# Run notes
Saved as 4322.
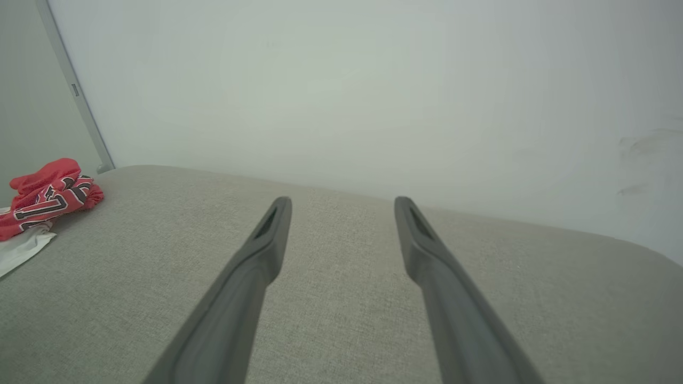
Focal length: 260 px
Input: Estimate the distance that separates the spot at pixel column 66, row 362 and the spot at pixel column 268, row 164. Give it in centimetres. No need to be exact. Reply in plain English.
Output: Around 55 centimetres, point to point.
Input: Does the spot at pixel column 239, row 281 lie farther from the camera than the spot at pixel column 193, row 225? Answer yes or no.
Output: No
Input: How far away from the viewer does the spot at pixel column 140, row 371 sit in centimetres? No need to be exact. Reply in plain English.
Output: Somewhere near 22 centimetres.
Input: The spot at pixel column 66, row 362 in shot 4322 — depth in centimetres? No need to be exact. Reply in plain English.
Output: The depth is 22 centimetres.
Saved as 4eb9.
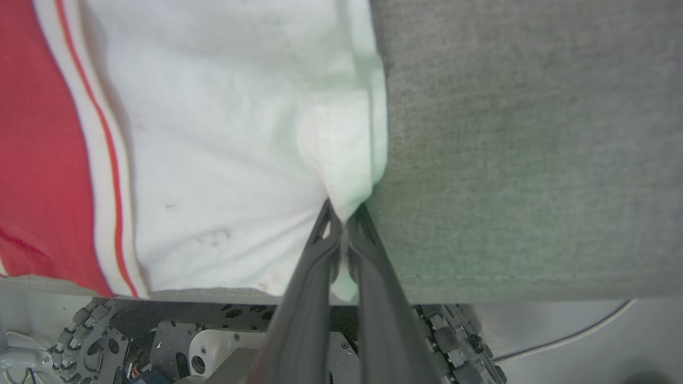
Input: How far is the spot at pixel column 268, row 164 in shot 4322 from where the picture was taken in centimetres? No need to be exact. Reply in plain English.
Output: I'd say 71 centimetres.
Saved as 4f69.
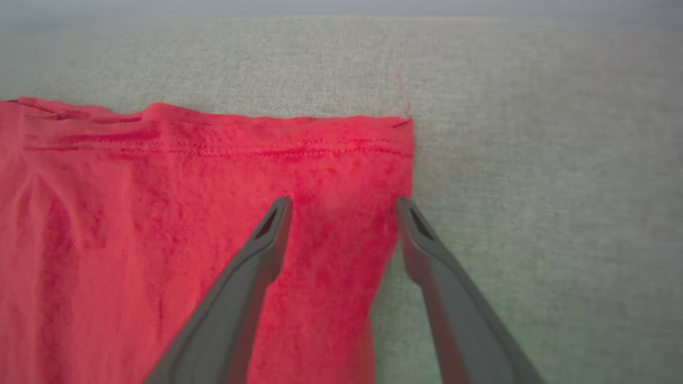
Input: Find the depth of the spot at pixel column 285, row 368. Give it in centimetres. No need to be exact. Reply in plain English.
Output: The depth is 11 centimetres.
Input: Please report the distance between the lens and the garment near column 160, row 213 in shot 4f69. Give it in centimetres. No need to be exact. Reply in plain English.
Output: Maybe 13 centimetres.
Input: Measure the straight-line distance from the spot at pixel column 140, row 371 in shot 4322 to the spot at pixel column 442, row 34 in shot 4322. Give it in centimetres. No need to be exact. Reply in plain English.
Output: Close to 62 centimetres.
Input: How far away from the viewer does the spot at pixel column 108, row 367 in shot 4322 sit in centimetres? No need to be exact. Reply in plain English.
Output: About 22 centimetres from the camera.
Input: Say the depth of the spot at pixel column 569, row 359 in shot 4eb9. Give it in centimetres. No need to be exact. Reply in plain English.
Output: 35 centimetres or so.
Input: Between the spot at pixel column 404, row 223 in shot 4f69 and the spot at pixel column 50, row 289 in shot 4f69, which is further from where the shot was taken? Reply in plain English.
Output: The spot at pixel column 50, row 289 in shot 4f69 is further away.
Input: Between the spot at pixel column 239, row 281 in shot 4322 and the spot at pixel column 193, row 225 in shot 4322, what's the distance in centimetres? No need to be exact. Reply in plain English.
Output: 37 centimetres or so.
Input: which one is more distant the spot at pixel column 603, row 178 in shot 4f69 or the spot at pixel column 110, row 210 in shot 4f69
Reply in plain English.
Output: The spot at pixel column 110, row 210 in shot 4f69 is the more distant one.
